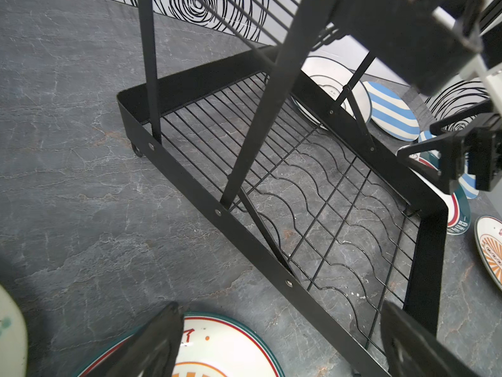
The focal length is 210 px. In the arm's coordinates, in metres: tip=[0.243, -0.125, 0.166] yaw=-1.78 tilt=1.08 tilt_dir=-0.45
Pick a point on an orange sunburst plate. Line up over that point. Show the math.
Orange sunburst plate: at (217, 345)
Where the gripper would land: (225, 320)
Error right in the image ≈ -0.003 m
Error up in the image ≈ -0.019 m
Image right, in the arm's axes = (cos(yaw), sin(yaw)) = (cos(-1.78), sin(-1.78)) = (-0.208, -0.978)
Image up, in the arm's axes = (-sin(yaw), cos(yaw)) = (0.978, -0.208)
Move = error right · image right + error up · image up = -0.003 · (-0.208, -0.978) + (-0.019) · (0.978, -0.208) = (-0.018, 0.007) m
Target = tip + move = (0.243, -0.125) + (-0.018, 0.007) = (0.225, -0.118) m
Length of the move = √((-0.018)² + 0.007²) = 0.019 m
Already lined up (within 0.02 m)? 0.019 < 0.02, so yes
